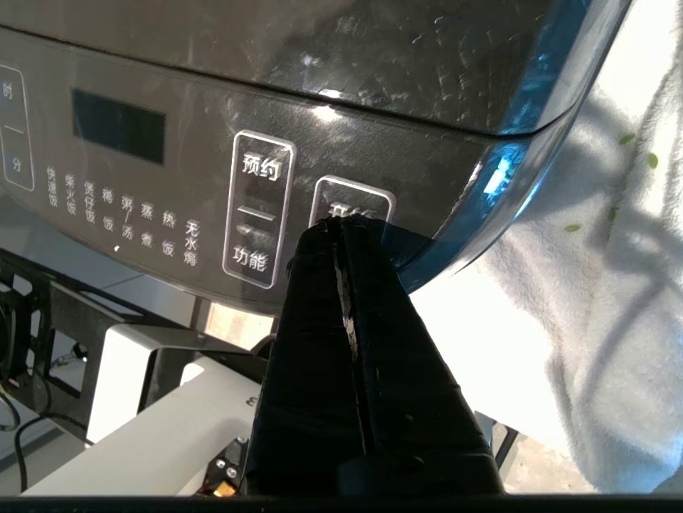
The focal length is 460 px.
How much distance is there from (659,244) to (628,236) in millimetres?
14

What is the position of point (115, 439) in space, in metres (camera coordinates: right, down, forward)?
(-0.144, 0.117, 0.280)

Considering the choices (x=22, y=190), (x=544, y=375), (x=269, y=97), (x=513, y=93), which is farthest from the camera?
(x=544, y=375)

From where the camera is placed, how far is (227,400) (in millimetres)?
344

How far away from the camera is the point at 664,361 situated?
0.812 ft

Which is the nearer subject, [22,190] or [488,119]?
[488,119]

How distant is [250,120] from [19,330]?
1.410ft

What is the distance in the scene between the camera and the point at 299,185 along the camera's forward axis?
143mm

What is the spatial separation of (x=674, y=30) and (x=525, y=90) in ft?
0.557

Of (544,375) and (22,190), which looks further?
(544,375)

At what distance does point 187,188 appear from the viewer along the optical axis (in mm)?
163

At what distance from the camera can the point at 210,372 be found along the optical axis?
371 mm

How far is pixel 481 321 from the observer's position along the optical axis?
0.297m

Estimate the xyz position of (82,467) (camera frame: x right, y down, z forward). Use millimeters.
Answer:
(-151, 123, 253)

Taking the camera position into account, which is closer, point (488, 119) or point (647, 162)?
point (488, 119)

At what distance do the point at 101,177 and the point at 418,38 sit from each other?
13.6 centimetres

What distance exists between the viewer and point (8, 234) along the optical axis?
2.210 ft

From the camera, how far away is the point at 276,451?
0.067 meters

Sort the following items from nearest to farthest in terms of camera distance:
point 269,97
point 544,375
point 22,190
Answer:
1. point 269,97
2. point 22,190
3. point 544,375

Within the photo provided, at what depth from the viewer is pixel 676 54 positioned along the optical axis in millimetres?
221

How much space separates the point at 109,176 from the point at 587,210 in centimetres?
24.1

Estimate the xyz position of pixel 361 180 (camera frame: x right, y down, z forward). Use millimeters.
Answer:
(5, -22, 134)

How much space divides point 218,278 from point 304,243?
0.055m
